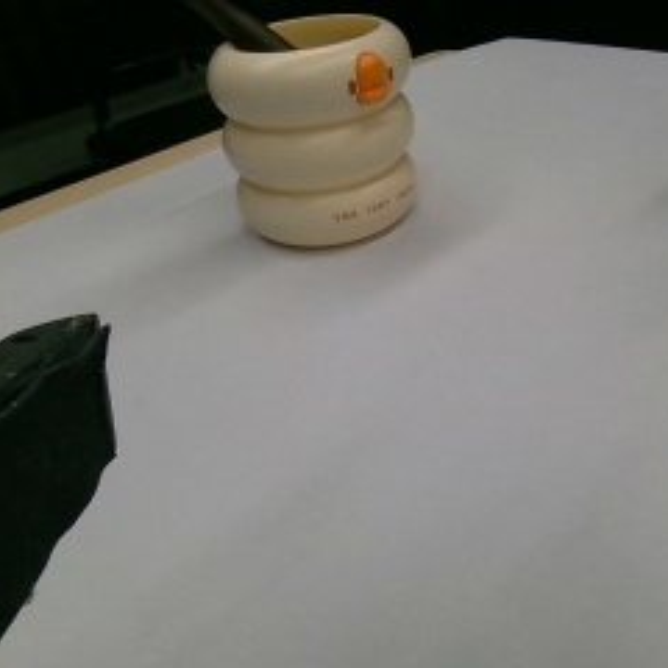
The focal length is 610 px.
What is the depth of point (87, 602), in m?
0.177
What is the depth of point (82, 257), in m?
0.351
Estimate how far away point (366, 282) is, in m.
0.299
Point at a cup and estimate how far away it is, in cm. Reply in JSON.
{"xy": [315, 104], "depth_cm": 27.6}
